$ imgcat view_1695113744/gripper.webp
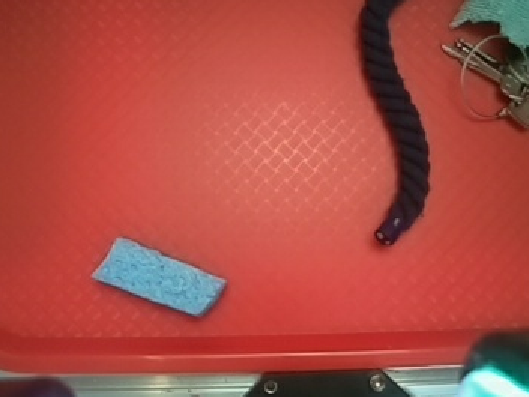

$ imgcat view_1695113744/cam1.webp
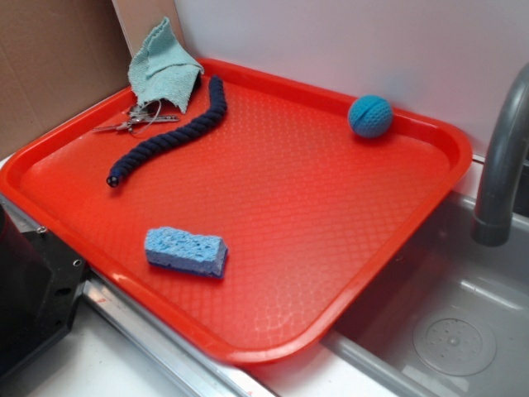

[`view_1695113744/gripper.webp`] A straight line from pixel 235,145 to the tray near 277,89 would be 4.4 cm long.
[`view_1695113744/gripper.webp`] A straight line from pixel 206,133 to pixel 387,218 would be 12.1 cm long.
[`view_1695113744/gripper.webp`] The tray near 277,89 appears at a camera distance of 31.3 cm.
